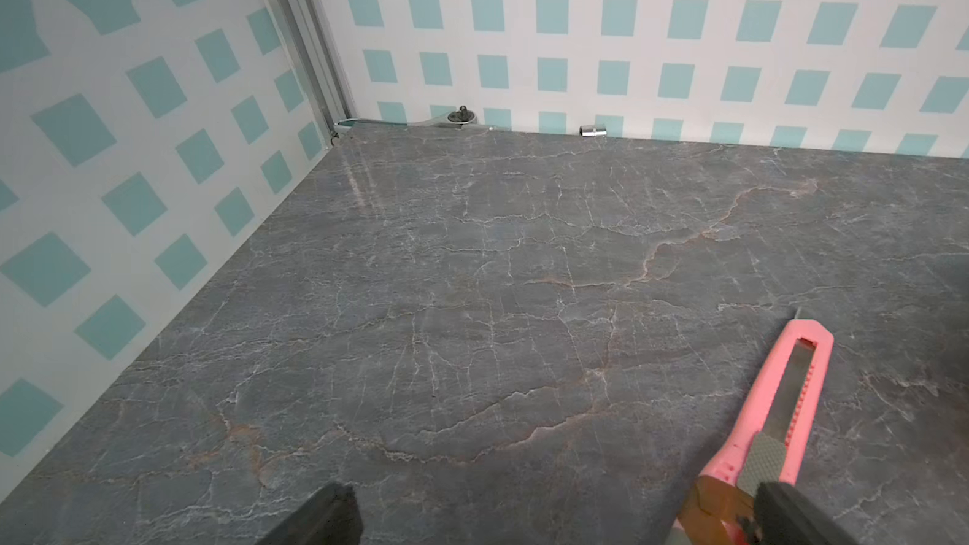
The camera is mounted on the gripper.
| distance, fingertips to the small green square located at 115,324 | 333 mm |
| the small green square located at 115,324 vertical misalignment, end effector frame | 59 mm down |
